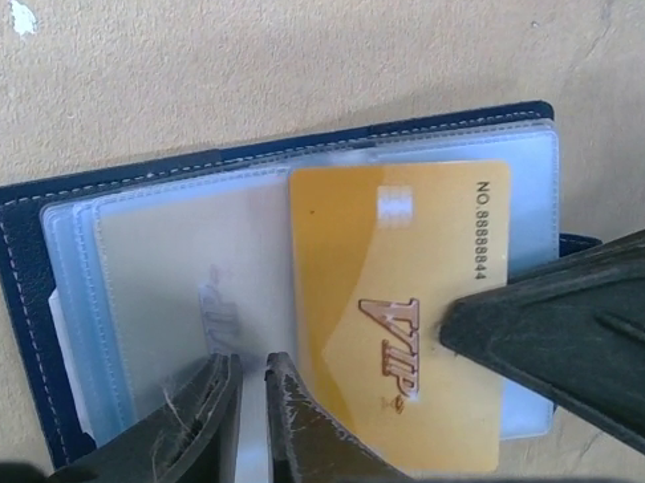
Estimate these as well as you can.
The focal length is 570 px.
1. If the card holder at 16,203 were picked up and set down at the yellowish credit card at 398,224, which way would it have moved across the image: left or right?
right
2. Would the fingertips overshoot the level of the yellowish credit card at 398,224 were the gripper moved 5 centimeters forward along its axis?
yes
